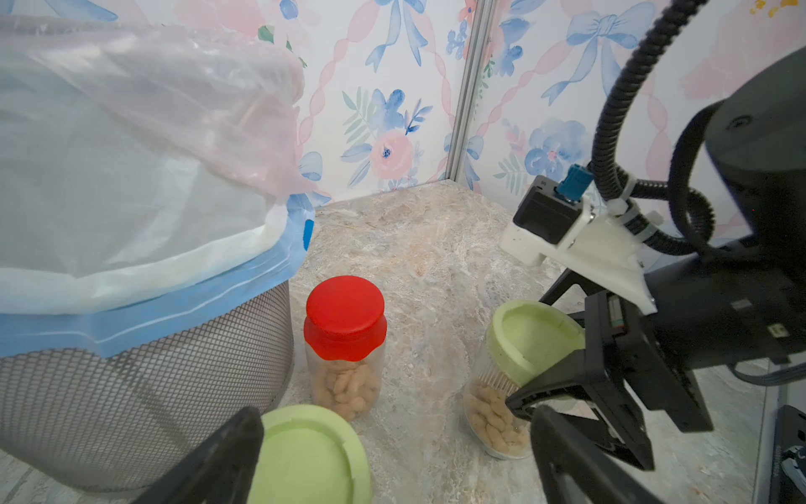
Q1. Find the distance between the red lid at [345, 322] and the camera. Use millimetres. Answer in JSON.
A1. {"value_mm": 217}

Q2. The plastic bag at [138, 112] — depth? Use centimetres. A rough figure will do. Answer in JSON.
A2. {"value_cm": 9}

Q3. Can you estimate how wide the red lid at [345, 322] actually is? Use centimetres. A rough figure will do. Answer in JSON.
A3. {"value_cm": 6}

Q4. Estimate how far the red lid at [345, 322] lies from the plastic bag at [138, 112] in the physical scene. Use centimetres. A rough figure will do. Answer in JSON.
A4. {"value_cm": 16}

